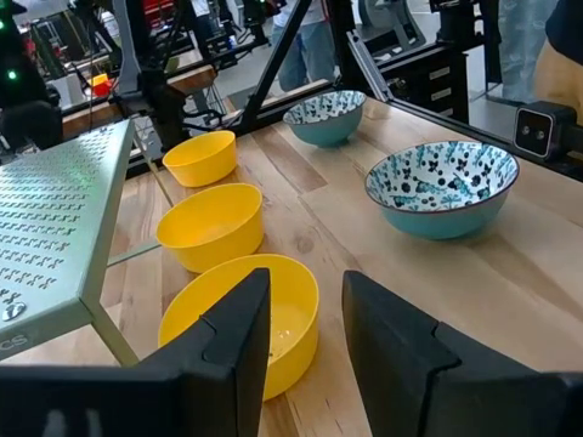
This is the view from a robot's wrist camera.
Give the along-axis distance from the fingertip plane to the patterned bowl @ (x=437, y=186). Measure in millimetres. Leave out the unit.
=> 288
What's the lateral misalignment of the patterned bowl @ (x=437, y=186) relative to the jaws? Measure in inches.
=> 5.9 right
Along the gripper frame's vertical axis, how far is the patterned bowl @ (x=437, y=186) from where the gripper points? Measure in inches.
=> 1.8 down
